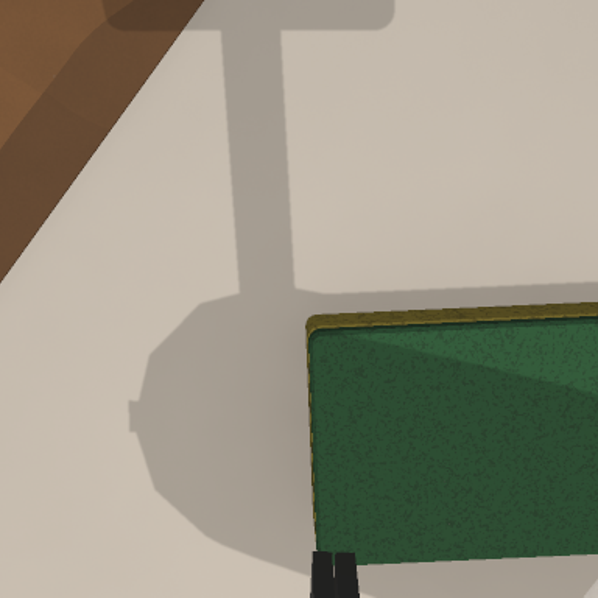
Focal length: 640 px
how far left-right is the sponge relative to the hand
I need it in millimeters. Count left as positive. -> -46
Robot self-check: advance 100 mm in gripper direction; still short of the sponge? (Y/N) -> N.
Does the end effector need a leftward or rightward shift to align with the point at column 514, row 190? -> right
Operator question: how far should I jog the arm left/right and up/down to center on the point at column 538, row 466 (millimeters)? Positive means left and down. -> [-58, -1]
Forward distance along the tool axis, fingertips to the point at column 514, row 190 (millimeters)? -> 82
